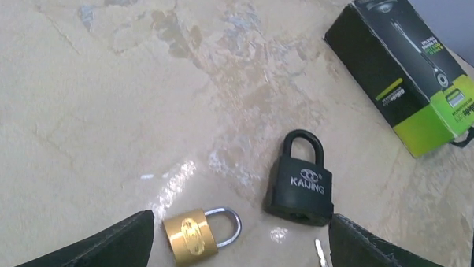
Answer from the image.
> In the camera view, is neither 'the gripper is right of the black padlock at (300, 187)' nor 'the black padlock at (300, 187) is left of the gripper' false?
no
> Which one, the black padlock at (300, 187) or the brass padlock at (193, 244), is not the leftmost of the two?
the black padlock
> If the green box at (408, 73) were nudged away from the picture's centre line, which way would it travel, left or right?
right
